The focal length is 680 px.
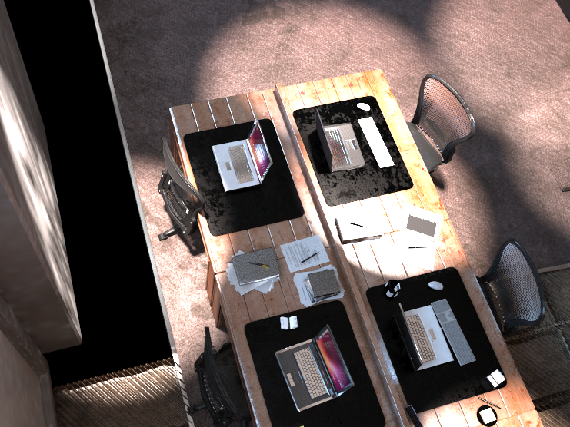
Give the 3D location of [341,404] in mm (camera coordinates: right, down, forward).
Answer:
(349, 1180, 4275)

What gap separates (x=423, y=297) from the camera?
15.3 ft

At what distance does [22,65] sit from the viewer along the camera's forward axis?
4.65m

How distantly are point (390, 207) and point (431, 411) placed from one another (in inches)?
55.8

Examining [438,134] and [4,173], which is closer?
[4,173]

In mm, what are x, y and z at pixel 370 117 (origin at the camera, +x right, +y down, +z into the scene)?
(651, -733, 5241)

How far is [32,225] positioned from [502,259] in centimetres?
312

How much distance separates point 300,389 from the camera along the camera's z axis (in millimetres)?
4257

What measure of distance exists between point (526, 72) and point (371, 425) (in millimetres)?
4003

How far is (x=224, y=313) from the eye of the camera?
454cm

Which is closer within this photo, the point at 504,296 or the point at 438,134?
the point at 504,296

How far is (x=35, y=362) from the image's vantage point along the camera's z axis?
443cm

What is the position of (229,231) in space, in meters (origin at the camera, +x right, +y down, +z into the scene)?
(-0.38, 0.12, 4.68)

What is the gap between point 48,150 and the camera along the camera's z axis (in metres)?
5.38

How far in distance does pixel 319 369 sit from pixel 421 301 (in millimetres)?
863

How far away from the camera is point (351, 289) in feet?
14.9

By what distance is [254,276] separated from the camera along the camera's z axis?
4.51m

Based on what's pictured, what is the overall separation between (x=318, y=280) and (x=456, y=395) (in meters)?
1.12

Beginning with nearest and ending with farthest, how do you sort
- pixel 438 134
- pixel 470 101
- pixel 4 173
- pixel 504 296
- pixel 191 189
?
pixel 4 173 → pixel 191 189 → pixel 504 296 → pixel 438 134 → pixel 470 101

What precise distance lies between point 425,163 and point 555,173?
1.43 m

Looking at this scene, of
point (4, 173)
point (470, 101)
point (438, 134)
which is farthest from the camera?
point (470, 101)

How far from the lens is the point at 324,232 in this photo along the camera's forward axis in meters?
4.78

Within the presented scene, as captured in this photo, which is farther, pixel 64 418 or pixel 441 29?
pixel 441 29
